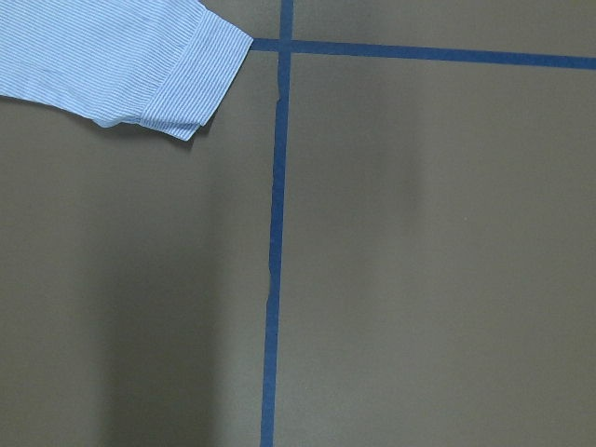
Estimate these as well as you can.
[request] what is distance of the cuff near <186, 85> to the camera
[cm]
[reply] 34.1 cm
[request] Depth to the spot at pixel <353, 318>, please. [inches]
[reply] 13.6 in
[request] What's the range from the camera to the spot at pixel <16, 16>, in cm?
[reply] 34.1 cm
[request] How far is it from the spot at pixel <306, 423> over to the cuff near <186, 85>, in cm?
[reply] 28.5 cm
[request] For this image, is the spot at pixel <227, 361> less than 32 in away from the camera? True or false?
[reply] true
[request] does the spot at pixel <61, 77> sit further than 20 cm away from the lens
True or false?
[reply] true
